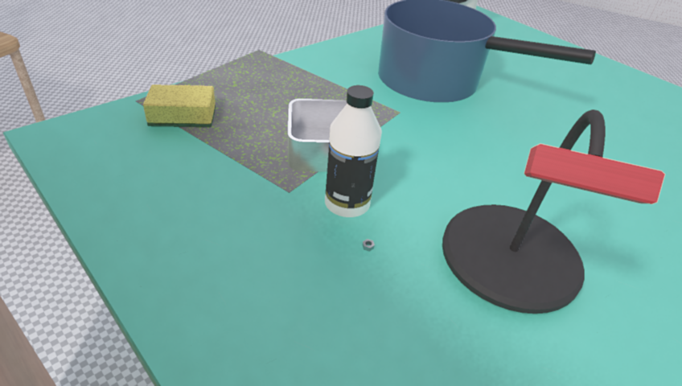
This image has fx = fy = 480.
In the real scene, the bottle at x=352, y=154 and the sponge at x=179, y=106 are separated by 0.313 m, point to point.
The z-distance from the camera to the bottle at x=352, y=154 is 0.557 m.
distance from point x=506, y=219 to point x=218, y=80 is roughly 0.549 m
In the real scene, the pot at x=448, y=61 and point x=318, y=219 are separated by 0.385 m, point to point.
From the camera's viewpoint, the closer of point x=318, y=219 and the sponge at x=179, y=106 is point x=318, y=219.
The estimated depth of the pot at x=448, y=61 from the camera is 0.811 m.
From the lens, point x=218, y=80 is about 0.863 m away.
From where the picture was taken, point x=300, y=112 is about 0.747 m away.
